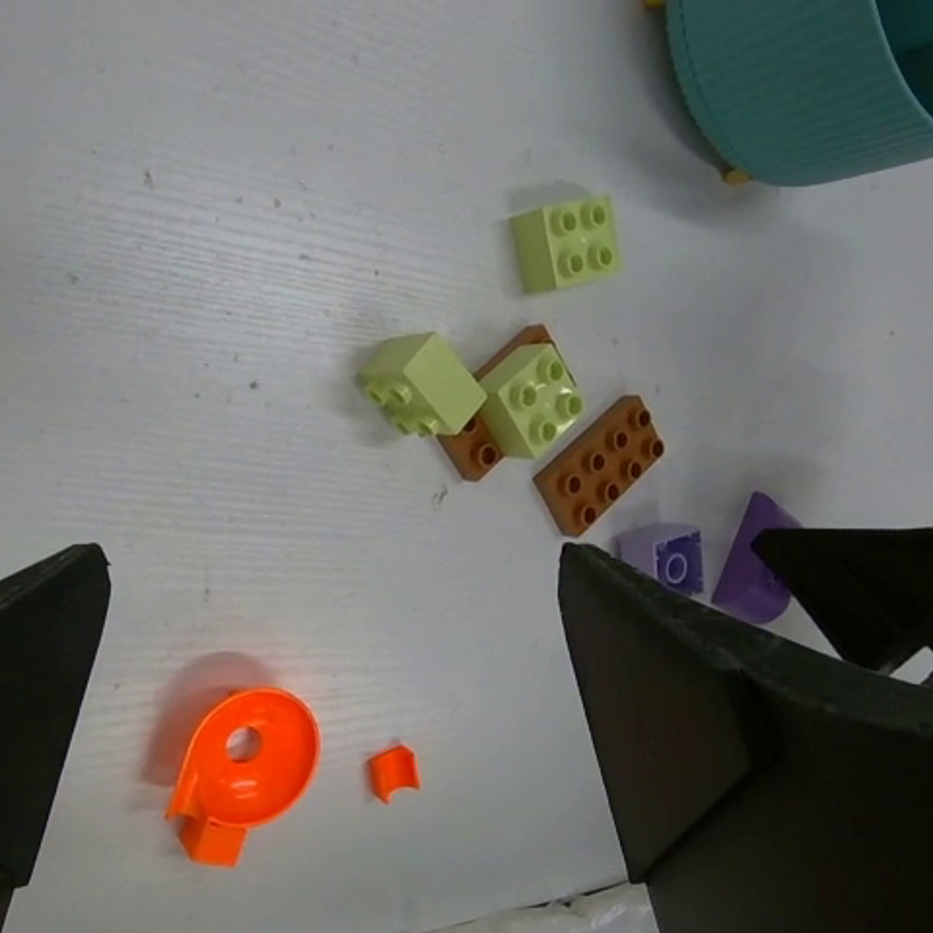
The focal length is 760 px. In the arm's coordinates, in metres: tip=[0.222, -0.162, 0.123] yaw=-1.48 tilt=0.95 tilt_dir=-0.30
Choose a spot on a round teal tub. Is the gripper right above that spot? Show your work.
Round teal tub: at (811, 92)
Going straight down, the gripper lands at: (176, 515)
Error right in the image ≈ 0.221 m
Error up in the image ≈ 0.154 m
Image right, in the arm's axes = (cos(yaw), sin(yaw)) = (cos(-1.48), sin(-1.48)) = (0.091, -0.996)
Image up, in the arm's axes = (-sin(yaw), cos(yaw)) = (0.996, 0.091)
Move = error right × image right + error up × image up = 0.221 × (0.091, -0.996) + 0.154 × (0.996, 0.091) = (0.173, -0.206) m
Target = tip + move = (0.222, -0.162) + (0.173, -0.206) = (0.395, -0.368) m
Distance to move = √(0.173² + (-0.206)²) = 0.269 m
Lined up (within 0.02 m)? 0.269 ≥ 0.02, so no
